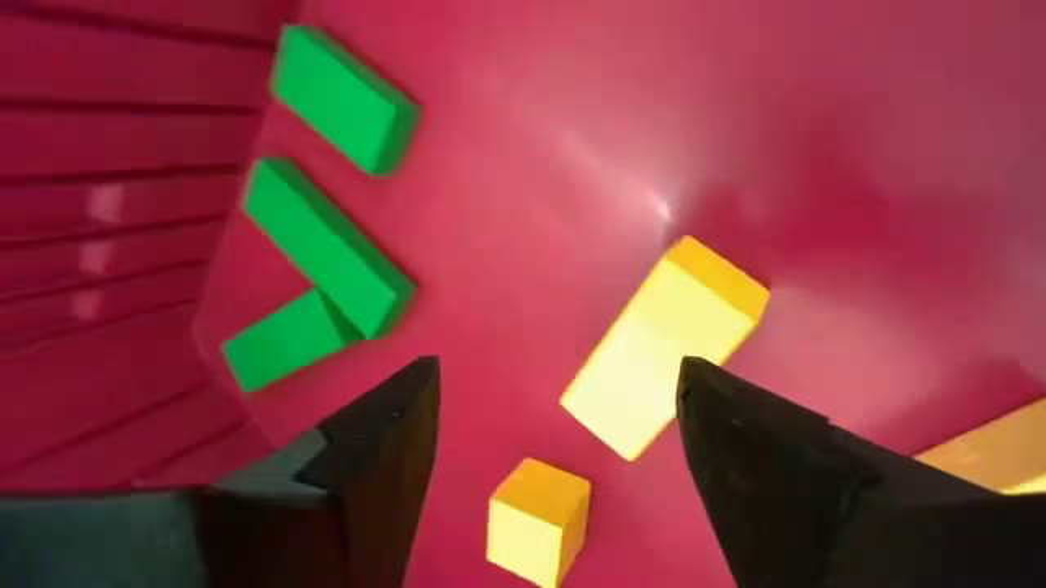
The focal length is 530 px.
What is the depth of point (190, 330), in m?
0.32
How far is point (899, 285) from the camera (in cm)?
14.8
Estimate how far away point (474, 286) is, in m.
0.22
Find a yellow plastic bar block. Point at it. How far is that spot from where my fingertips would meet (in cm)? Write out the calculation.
Where the fingertips would meet: at (570, 381), depth ≈ 10.9 cm
Yellow plastic bar block: at (692, 312), depth ≈ 14.6 cm
Ahead = object depth − fingertip depth = 14.6 − 10.9 = 3.7 cm
Right of the fingertips ≈ 3.7 cm
Down from the fingertips ≈ -1.2 cm
Distance = √(ahead² + right² + down²) = √(3.7² + 3.7² + (-1.2)²) = 5.4 cm
